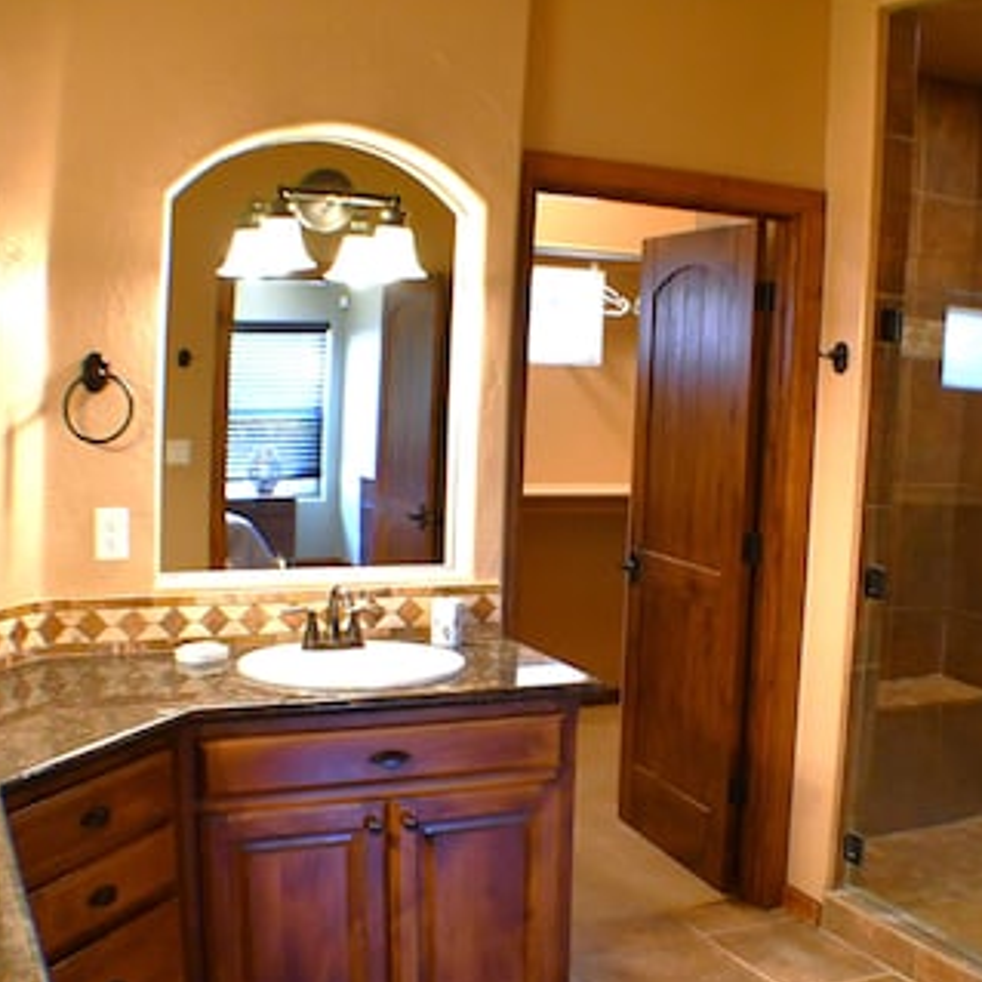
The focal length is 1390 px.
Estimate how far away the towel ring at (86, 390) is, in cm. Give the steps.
Endpoints: (98, 351), (98, 448)
Real span ≈ 20.1 cm
Span in the image = 448 − 351 = 97 px
Depth = focal length × real span / span in the image = 1390 × 20.1 / 97 = 288.0 cm
